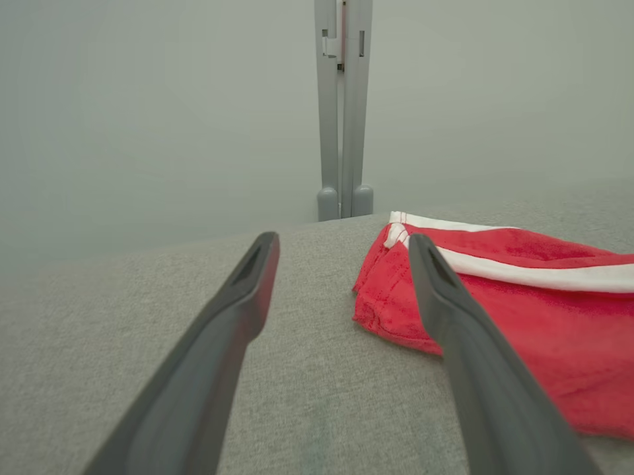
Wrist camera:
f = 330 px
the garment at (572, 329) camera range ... 19.0 centimetres
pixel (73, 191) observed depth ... 52.6 centimetres
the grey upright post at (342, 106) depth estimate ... 52.4 centimetres
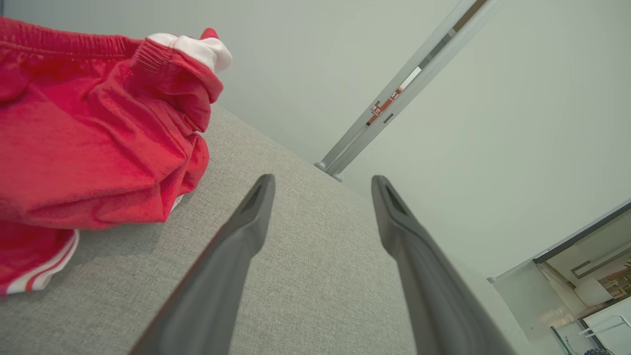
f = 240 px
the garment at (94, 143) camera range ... 14.3 centimetres
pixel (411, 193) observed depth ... 84.6 centimetres
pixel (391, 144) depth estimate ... 75.3 centimetres
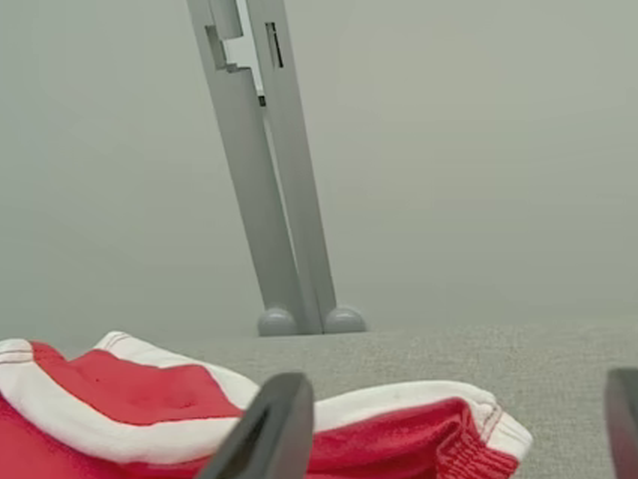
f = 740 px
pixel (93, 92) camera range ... 70.7 centimetres
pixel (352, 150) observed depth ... 66.4 centimetres
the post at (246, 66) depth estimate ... 66.5 centimetres
